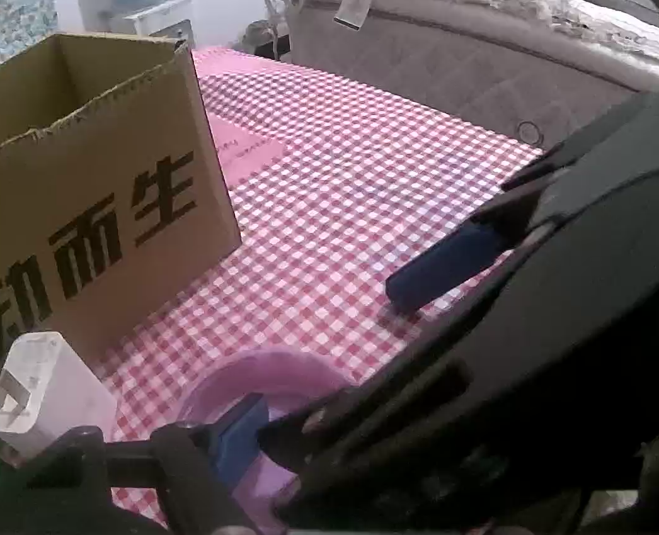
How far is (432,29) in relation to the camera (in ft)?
1.810

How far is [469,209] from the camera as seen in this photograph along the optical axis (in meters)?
0.247

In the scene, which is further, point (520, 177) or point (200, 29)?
point (200, 29)

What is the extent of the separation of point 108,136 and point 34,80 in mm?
210

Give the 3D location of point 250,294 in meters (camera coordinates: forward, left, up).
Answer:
(0.220, 0.037, -0.013)

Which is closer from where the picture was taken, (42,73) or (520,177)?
(520,177)

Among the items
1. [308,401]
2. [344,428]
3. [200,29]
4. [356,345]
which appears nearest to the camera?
[344,428]

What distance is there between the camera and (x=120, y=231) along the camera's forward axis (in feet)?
0.607

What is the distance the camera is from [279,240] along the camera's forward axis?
0.809 feet

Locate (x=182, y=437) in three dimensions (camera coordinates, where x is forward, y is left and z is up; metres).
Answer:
(0.101, 0.035, -0.039)

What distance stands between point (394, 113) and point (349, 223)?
12.7 centimetres

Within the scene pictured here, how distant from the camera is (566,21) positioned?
415 millimetres

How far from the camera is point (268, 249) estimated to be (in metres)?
0.242

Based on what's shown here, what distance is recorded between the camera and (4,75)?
0.874 feet

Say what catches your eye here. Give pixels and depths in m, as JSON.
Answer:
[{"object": "bed", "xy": [464, 51], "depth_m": 0.541}, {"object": "pink lid", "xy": [256, 373], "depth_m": 0.171}]

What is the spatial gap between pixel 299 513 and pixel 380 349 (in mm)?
110

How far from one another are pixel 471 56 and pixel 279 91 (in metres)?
0.300

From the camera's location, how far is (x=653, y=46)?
370mm
